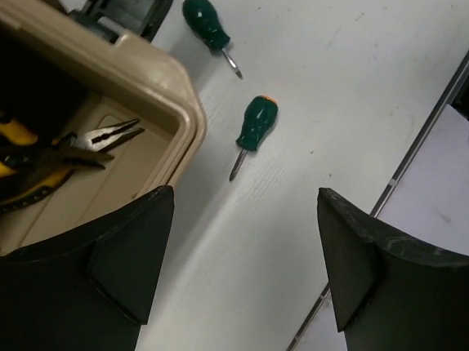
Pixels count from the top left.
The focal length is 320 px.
Turn the image upside down: which of the stubby green screwdriver seen at (200, 15) or the pliers seen at (28, 169) would now appear lower?
=> The stubby green screwdriver.
If image x increased to the left instead, would the x of the stubby green screwdriver seen at (200, 15) minus the x of the pliers seen at (28, 169) be positive or negative?
=> Negative.
Drawing a vertical divider line midway between the pliers seen at (28, 169) and the stubby green screwdriver seen at (200, 15), which side of it is the pliers seen at (28, 169) on, left or right?
=> Left.
